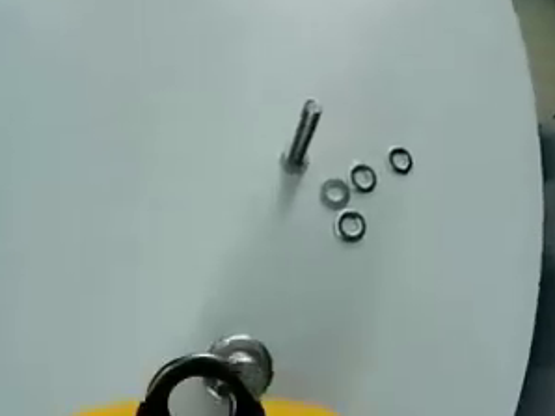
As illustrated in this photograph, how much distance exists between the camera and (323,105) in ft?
0.882

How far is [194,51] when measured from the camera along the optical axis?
27.1cm

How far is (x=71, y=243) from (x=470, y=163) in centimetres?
28.3

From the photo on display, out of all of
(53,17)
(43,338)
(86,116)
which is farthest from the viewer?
(53,17)

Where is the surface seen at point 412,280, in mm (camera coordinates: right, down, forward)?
(87, 44, 237)

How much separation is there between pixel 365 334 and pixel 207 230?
113 mm

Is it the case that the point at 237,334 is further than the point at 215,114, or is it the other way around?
the point at 215,114

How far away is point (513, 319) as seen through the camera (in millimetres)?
239

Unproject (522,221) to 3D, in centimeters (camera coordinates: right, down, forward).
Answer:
(19.3, 0.7, 26.5)

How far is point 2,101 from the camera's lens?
0.787 ft

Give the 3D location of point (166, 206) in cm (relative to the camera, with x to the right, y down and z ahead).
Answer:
(-6.6, -0.1, 23.1)

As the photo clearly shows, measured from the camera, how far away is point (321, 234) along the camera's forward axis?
23.8 cm

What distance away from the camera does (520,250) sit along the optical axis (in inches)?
10.09

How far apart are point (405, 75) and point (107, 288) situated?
0.866 feet

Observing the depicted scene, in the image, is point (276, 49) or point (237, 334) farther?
point (276, 49)

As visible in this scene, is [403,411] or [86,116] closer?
[403,411]

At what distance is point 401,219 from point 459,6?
0.838ft

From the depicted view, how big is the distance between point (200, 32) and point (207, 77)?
1.79 inches

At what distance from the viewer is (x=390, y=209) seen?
250 mm

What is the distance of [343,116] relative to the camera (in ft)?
0.879

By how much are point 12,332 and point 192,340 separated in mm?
114

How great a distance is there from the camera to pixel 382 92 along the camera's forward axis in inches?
11.05

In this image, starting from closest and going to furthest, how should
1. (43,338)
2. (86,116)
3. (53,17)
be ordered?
(43,338) → (86,116) → (53,17)
